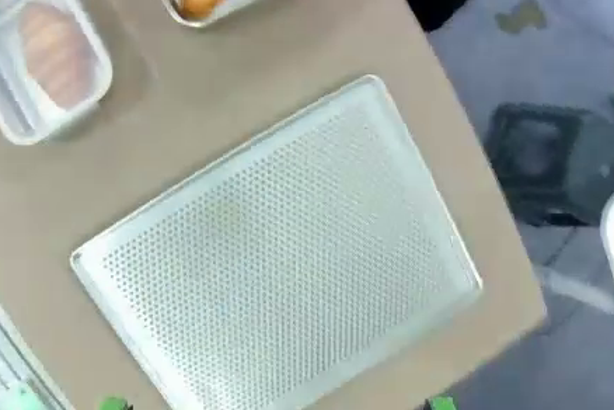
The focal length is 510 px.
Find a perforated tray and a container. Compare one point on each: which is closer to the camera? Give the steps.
Perforated tray: pixel (309, 254), depth ~ 58.4 cm
Container: pixel (28, 117), depth ~ 50.8 cm
Comparison: 50.8 < 58.4
Closer: container
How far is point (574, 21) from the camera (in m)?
1.453
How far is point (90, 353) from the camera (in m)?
0.579
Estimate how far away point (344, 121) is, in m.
0.556
